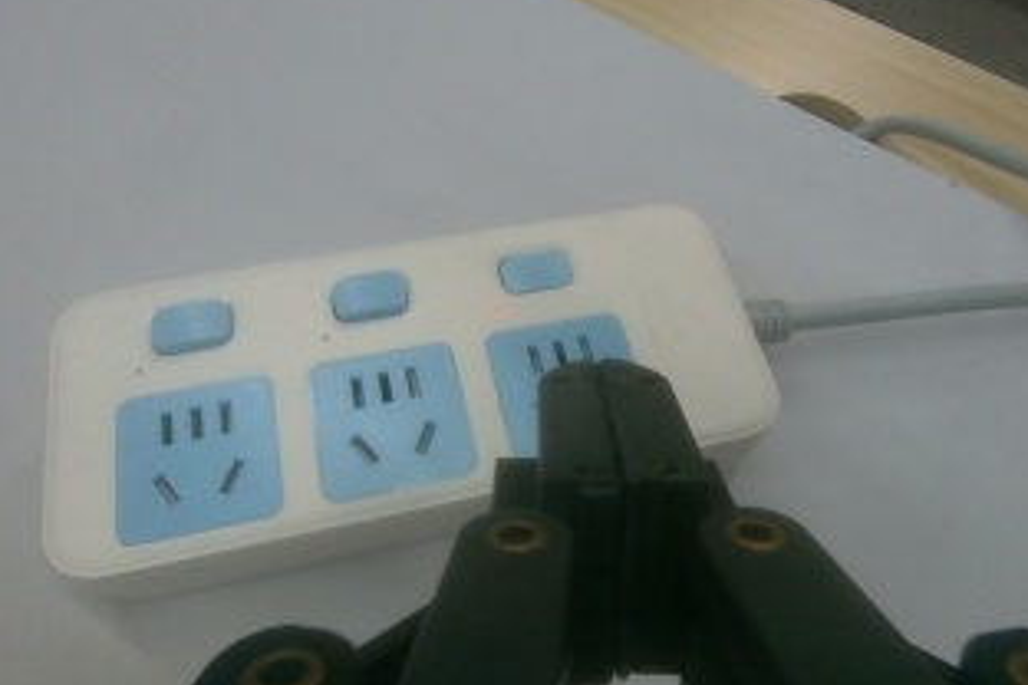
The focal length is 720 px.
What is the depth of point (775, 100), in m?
0.27
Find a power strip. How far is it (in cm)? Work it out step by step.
Location: (294, 403)
Edge pixels: (48, 460), (746, 320)
Size in the image = √((746 − 48)² + (460 − 320)²) = 712 px
True size ≈ 16.6 cm
Depth = focal length × true size ÷ size in the image = 720 × 16.6 ÷ 712 = 16.8 cm
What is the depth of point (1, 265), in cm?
20.9
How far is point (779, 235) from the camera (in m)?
0.24
